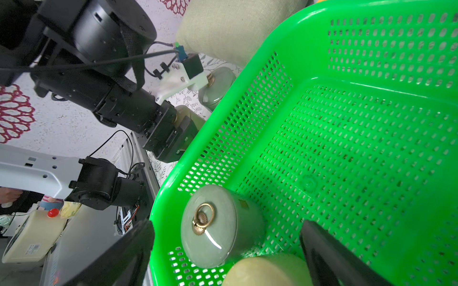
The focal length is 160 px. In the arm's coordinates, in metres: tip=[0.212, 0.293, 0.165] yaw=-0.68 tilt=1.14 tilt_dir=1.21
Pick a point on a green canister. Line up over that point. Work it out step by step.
Green canister: at (223, 227)
Where the gripper would land: (296, 243)
Offset right in the picture ≈ -0.046 m
Offset up in the picture ≈ 0.011 m
Picture right, in the arm's axes = (cos(yaw), sin(yaw)) = (cos(-0.68), sin(-0.68)) = (0.778, -0.629)
Picture up, in the arm's axes = (-sin(yaw), cos(yaw)) = (0.629, 0.778)
Move = offset right * picture right + offset up * picture up = -0.046 * (0.778, -0.629) + 0.011 * (0.629, 0.778) = (-0.029, 0.037) m
Goal = tip + move = (0.212, 0.293) + (-0.029, 0.037) = (0.183, 0.330) m
Distance to move = sqrt((-0.029)^2 + 0.037^2) = 0.047 m
Lined up before moving (within 0.02 m)? 0.047 >= 0.02, so no
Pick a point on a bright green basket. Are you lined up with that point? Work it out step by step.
Bright green basket: at (326, 135)
Where the gripper would land: (296, 243)
Offset right in the picture ≈ 0.071 m
Offset up in the picture ≈ 0.123 m
Picture right, in the arm's axes = (cos(yaw), sin(yaw)) = (cos(-0.68), sin(-0.68)) = (0.778, -0.629)
Picture up, in the arm's axes = (-sin(yaw), cos(yaw)) = (0.629, 0.778)
Move = offset right * picture right + offset up * picture up = 0.071 * (0.778, -0.629) + 0.123 * (0.629, 0.778) = (0.133, 0.051) m
Goal = tip + move = (0.212, 0.293) + (0.133, 0.051) = (0.345, 0.344) m
Distance to move = sqrt(0.133^2 + 0.051^2) = 0.142 m
Lined up (within 0.02 m)? 0.142 >= 0.02, so no
